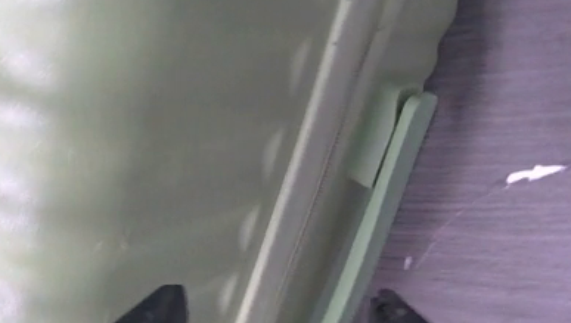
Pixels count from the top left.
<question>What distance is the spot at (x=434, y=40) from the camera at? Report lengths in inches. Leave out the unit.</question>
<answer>11.3</answer>
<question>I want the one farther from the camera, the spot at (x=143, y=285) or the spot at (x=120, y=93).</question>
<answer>spot at (x=143, y=285)</answer>
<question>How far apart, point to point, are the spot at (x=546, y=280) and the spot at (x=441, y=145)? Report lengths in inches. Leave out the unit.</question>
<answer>3.6</answer>
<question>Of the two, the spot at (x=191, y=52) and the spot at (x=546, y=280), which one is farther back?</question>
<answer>spot at (x=546, y=280)</answer>
